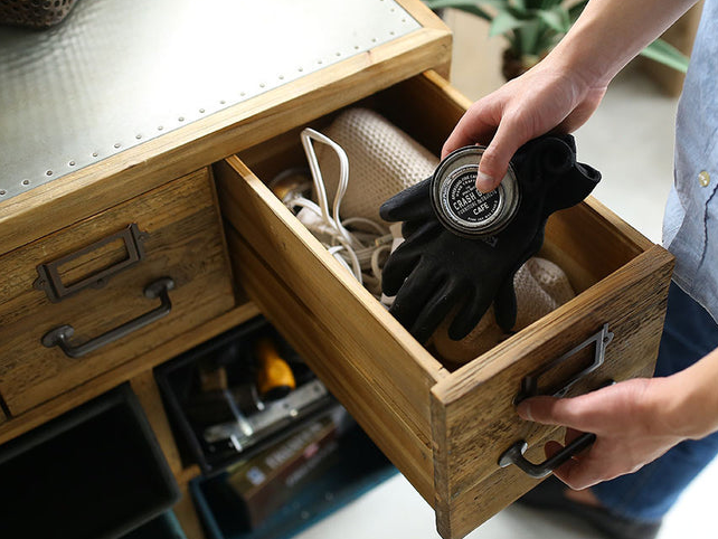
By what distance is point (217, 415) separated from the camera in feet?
3.98

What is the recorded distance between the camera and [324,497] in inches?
53.9

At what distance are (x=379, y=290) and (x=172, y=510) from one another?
1.95ft

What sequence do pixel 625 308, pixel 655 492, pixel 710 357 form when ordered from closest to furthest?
pixel 710 357 < pixel 625 308 < pixel 655 492

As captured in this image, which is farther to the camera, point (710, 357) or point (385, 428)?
point (385, 428)

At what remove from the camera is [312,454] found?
137cm

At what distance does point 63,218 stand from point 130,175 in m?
0.07

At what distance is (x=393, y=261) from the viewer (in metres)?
0.80

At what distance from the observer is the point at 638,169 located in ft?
6.31

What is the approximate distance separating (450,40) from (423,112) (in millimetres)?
87

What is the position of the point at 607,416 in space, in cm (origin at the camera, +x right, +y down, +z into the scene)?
(19, 11, 68)

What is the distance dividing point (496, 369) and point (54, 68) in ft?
1.89

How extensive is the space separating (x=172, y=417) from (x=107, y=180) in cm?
47

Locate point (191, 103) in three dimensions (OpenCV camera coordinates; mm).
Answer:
(-168, -167, 879)

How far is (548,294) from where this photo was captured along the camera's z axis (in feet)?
2.71

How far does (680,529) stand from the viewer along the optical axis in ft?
4.74

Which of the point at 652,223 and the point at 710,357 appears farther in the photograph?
the point at 652,223

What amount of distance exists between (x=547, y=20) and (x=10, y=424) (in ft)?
2.90

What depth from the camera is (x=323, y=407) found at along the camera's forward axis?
1.20m

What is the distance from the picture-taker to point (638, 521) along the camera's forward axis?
4.47ft

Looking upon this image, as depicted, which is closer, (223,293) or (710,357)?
(710,357)

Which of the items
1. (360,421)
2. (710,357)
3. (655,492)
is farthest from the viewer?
(655,492)

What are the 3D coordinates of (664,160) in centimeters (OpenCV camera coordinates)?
(68, -24, 193)
